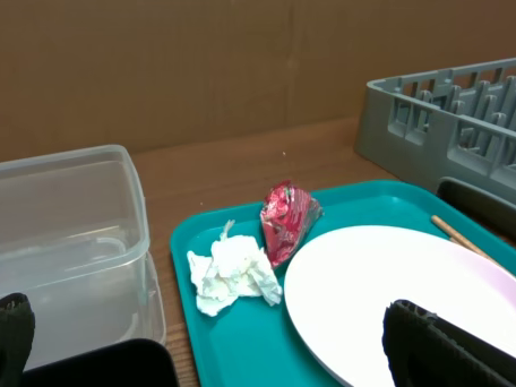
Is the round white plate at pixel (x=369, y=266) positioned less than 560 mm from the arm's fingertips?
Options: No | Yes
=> Yes
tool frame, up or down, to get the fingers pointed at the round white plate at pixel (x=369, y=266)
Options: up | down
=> down
